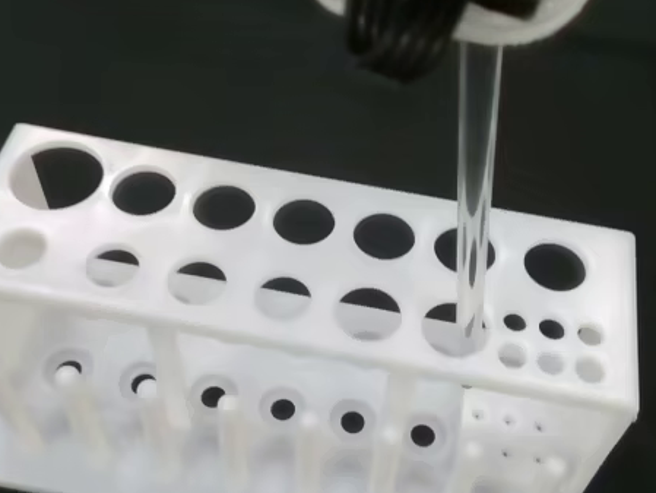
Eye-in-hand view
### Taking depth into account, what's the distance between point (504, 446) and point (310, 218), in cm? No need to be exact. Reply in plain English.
My estimate is 12cm.

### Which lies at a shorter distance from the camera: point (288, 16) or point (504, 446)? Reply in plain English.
Looks like point (504, 446).

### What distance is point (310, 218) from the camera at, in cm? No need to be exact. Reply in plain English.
I'd estimate 38cm.

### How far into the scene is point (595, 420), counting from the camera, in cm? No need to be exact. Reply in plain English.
Roughly 28cm.

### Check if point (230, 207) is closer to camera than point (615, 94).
Yes

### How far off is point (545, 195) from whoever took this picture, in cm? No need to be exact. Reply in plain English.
Looks like 44cm.

